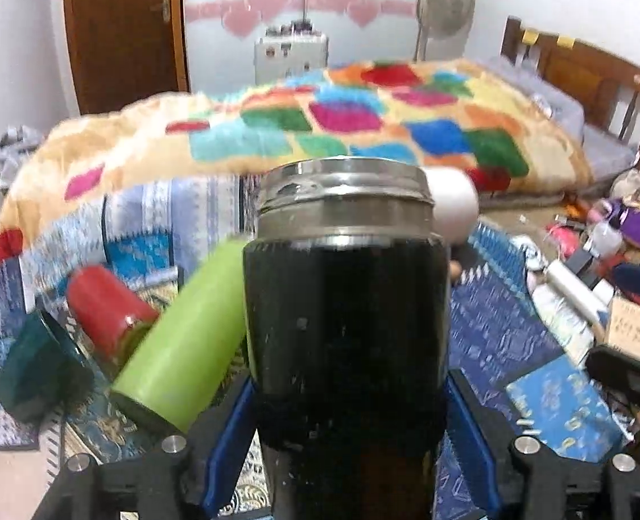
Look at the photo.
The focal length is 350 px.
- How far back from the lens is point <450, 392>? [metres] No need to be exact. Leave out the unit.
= 0.10
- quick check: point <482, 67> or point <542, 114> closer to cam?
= point <542, 114>
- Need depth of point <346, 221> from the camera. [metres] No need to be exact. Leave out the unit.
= 0.09
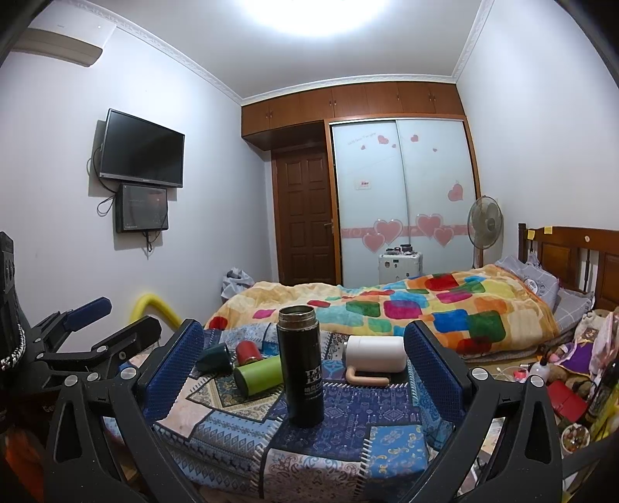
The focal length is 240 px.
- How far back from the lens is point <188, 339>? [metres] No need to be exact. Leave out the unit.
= 0.09
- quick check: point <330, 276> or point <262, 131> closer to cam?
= point <262, 131>
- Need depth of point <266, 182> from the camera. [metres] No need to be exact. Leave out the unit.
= 3.18
